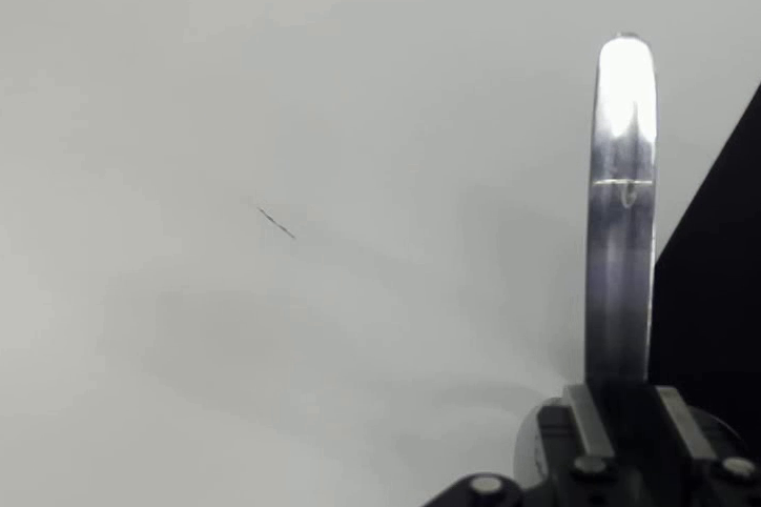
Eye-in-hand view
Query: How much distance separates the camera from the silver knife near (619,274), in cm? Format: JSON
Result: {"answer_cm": 16.5}
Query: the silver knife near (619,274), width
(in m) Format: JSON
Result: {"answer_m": 0.015}
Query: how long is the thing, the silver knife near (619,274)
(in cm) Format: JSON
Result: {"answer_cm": 7.7}
